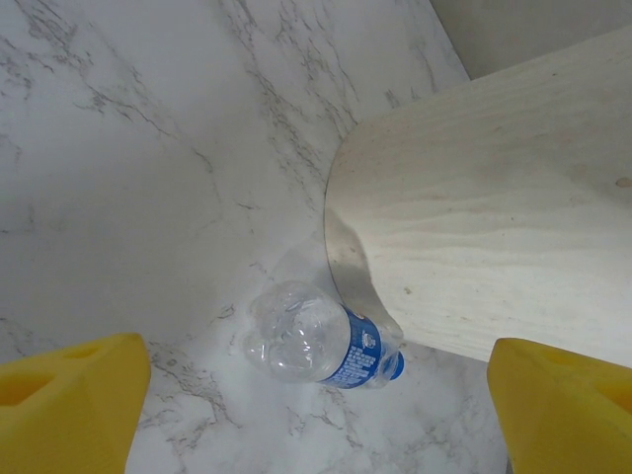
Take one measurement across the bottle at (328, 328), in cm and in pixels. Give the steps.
Real size: about 5.1 cm
Edges: (318, 381), (334, 300)
Size in pixels = sqrt((334 - 318)^2 + (381 - 300)^2) = 83 px
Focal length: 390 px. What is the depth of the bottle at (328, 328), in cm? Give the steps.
Distance = focal length * real size / size in pixels = 390 * 5.1 / 83 = 24.0 cm
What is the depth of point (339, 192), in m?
0.309
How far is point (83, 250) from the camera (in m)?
0.190
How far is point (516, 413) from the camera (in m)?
0.083
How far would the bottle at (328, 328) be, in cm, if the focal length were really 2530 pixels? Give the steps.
Distance = focal length * real size / size in pixels = 2530 * 5.1 / 83 = 155.5 cm
